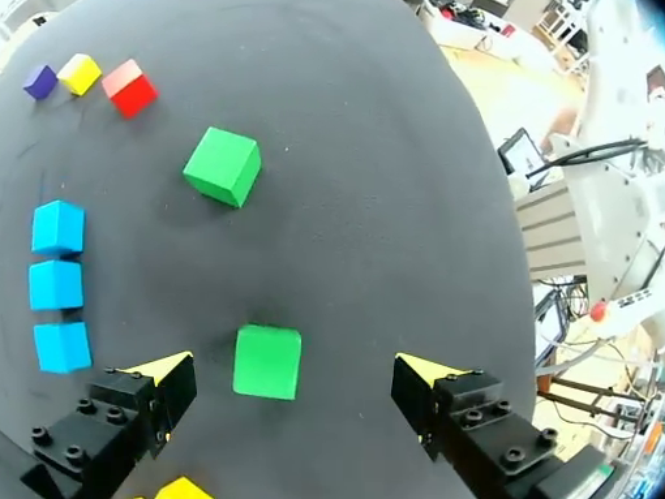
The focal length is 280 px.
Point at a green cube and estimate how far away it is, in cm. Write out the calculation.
Position in the image: (266, 361)
Endpoints: (233, 358), (301, 365)
Apparent span = √((301 − 233)² + (365 − 358)²) = 68 px
True span ≈ 3.1 cm
Depth = focal length × true span ÷ apparent span = 280 × 3.1 ÷ 68 = 12.8 cm
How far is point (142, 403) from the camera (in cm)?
6.0
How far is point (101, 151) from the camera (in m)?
0.161
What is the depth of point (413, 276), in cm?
15.4
